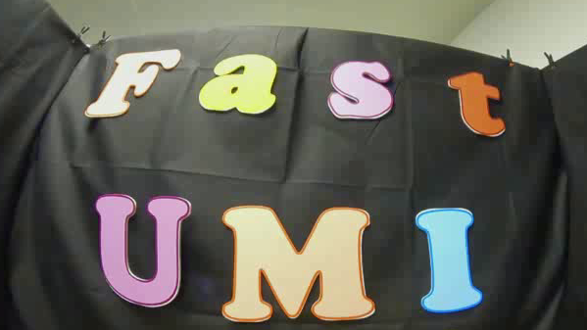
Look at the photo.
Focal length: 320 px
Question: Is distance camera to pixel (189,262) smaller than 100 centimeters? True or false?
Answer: true

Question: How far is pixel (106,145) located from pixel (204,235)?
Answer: ~26.4 centimeters

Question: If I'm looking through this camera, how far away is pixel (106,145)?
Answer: ~48.8 centimeters

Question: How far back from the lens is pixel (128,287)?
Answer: ~43.0 centimeters

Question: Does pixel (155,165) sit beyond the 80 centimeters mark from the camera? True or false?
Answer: false

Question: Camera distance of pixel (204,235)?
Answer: ~44.1 centimeters

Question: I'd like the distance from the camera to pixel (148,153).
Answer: ~48.3 centimeters

